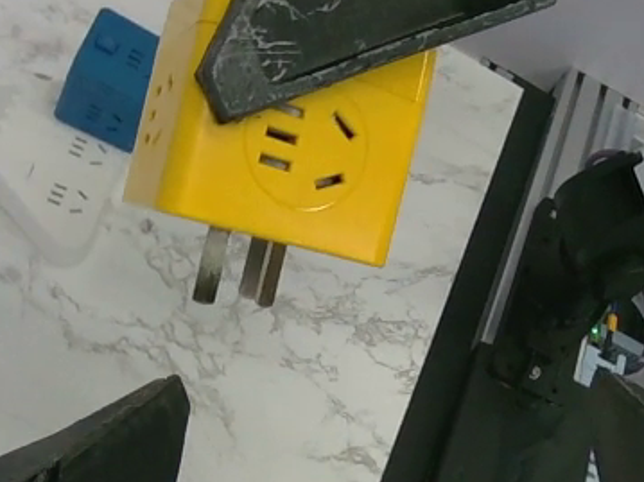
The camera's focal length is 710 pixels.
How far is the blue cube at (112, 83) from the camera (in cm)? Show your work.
True size ~ 7.9 cm
Edge pixels: (89, 133), (139, 25)
Apparent size = sqrt((139 - 89)**2 + (133 - 25)**2) = 119 px
Distance = focal length * true size / apparent size = 710 * 7.9 / 119 = 47.1 cm
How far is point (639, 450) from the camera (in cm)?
11.9
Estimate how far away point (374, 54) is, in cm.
15.6
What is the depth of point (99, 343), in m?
0.456
